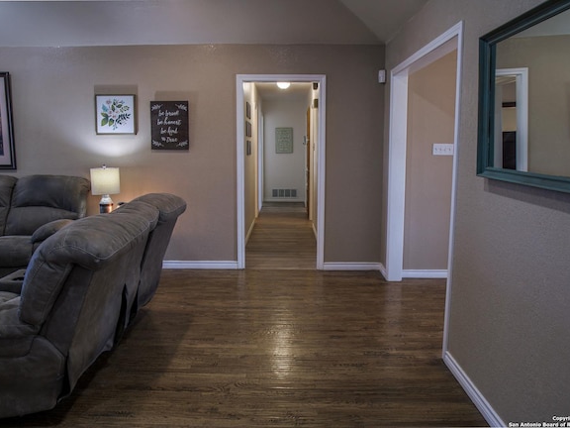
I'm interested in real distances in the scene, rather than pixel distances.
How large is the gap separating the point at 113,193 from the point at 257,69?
1898 millimetres

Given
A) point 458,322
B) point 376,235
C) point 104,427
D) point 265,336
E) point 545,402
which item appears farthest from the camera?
point 376,235

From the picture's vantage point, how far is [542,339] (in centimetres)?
170

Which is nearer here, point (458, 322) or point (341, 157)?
point (458, 322)

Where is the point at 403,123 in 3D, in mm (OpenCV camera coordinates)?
(1099, -842, 4154)

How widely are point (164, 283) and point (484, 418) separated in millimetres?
2978

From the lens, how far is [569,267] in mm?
1545

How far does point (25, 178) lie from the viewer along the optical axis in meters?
4.35

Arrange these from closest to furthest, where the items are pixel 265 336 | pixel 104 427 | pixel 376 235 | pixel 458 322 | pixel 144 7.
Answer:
pixel 104 427 → pixel 458 322 → pixel 265 336 → pixel 144 7 → pixel 376 235

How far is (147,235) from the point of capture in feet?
8.53

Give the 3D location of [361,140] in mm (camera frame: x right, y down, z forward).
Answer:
(782, -752, 4552)

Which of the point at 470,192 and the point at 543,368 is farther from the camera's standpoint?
the point at 470,192

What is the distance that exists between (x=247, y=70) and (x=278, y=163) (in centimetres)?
616

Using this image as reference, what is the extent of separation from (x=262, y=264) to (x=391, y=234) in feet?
4.92

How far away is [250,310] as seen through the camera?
3.55 meters

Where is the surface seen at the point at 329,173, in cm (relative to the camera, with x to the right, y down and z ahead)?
(45, -41, 460)

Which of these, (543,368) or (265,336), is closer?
(543,368)

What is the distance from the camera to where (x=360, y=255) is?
15.4ft

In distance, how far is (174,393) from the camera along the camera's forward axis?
234cm

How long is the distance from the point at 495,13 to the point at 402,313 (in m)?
2.23

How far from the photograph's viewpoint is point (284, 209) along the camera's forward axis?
9.45 metres

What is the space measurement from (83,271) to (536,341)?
6.17 ft

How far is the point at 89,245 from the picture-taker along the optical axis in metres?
1.83
